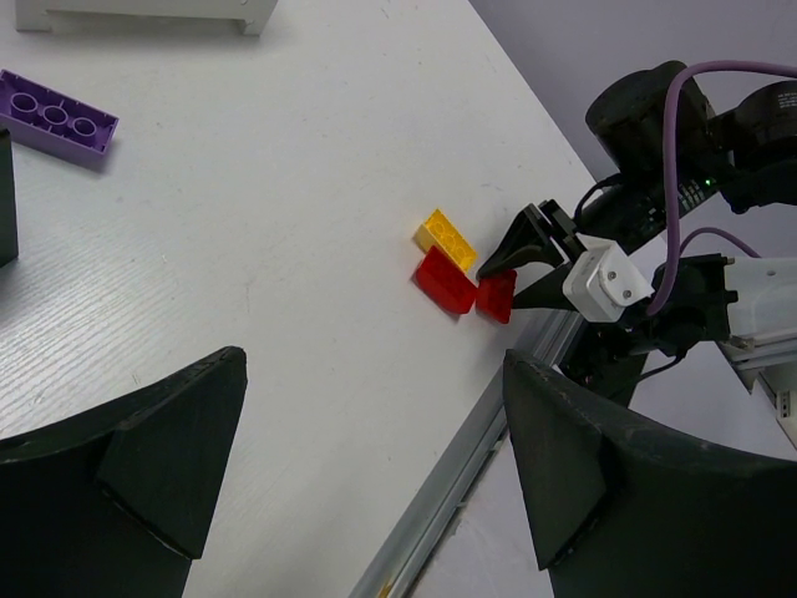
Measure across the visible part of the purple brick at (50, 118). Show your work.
Physical size ≈ 3.8 cm
Edges: (38, 148), (61, 93)
Size in pixels = √((61 - 38)² + (148 - 93)²) = 60 px
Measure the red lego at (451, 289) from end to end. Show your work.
Physical size ≈ 6.4 cm
Edges: (422, 261), (470, 308)
Size in pixels = √((470 - 422)² + (308 - 261)²) = 67 px
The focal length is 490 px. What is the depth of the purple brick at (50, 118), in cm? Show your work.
Distance from the camera = focal length · physical size / size in pixels = 490 · 3.8 / 60 = 31.0 cm
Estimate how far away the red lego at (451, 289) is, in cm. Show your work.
Distance from the camera = focal length · physical size / size in pixels = 490 · 6.4 / 67 = 46.8 cm
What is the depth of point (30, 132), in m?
0.292
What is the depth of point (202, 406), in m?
0.117
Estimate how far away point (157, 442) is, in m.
0.095
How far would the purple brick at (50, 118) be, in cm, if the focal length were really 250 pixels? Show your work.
Distance from the camera = focal length · physical size / size in pixels = 250 · 3.8 / 60 = 15.8 cm
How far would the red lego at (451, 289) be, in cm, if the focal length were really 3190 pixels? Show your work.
Distance from the camera = focal length · physical size / size in pixels = 3190 · 6.4 / 67 = 304.7 cm
